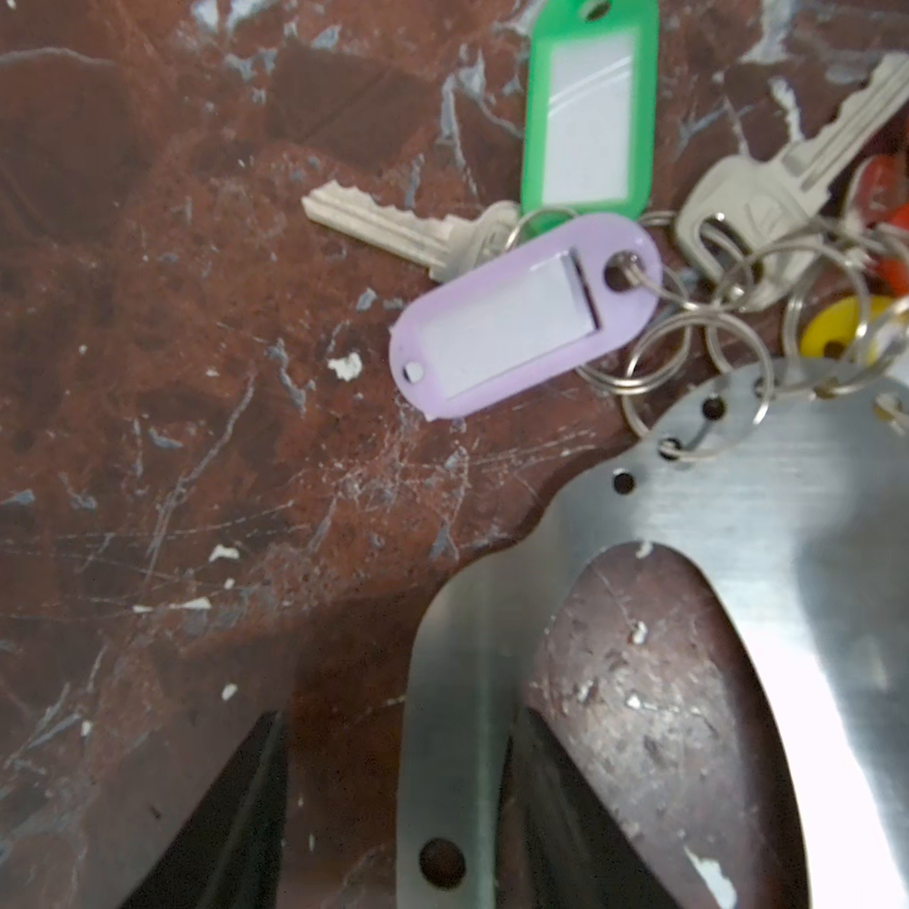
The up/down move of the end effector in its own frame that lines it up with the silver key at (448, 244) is 7.7 centimetres up.
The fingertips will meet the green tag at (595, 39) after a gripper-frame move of 3.9 centimetres right, 11.0 centimetres up and 5.7 centimetres forward.
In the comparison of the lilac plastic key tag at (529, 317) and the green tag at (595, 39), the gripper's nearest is the lilac plastic key tag.
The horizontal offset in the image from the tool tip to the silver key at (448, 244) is 1.1 centimetres right.
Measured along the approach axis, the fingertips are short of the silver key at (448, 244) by 4.4 centimetres.
